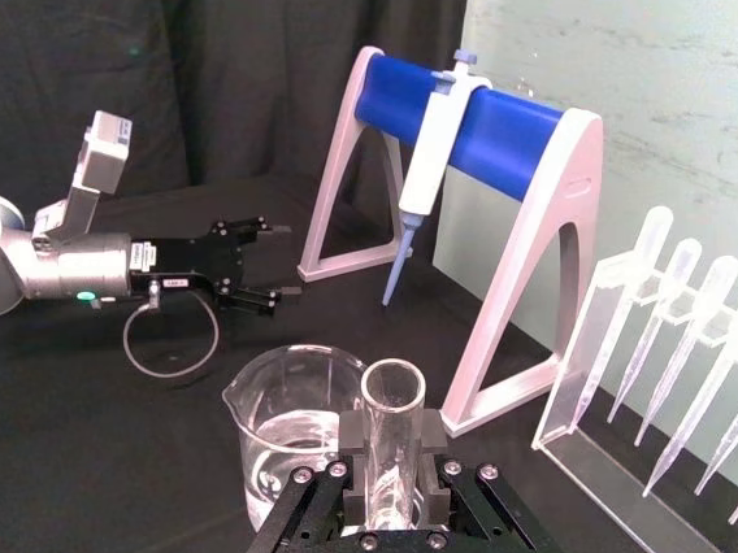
The nearer to the camera, of the surface at (517, 207) and the surface at (458, 148), is the surface at (458, 148).
The depth of the surface at (355, 278) is 66.2 cm.
The surface at (148, 527) sits 36.4 cm from the camera.
The surface at (564, 480) is at a depth of 42.7 cm.
The z-distance from the camera to the surface at (30, 282) is 40.1 cm.
The surface at (724, 332) appears at a camera distance of 30.5 cm.
